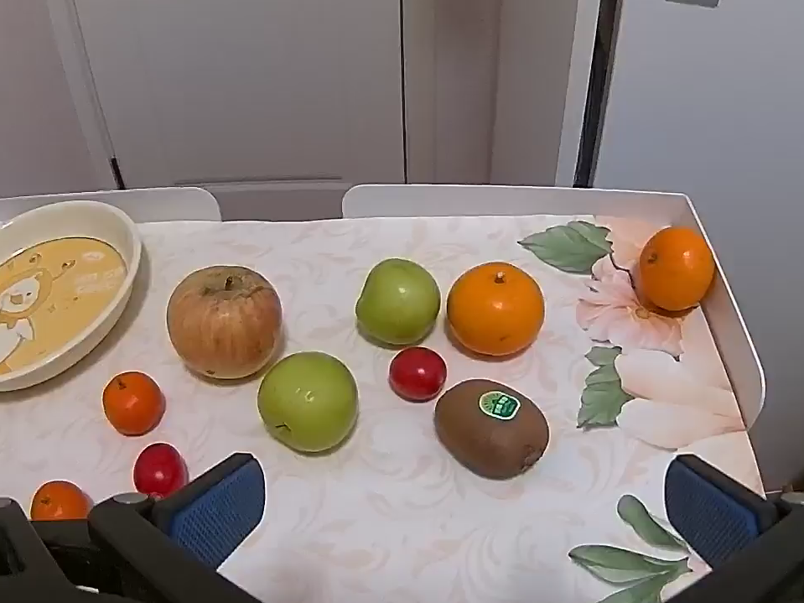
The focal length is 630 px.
1. Dragging the mouse pointer from the kiwi to the orange at <677, 266> in this image, which way would it move, left or right?
right
2. If you stuck a marker halfway between the orange at <677, 266> and the kiwi, which side of the marker would the kiwi be on, left or right?
left
3. Reading the image from its top edge downward, does the kiwi come before the orange at <677, 266>?
no
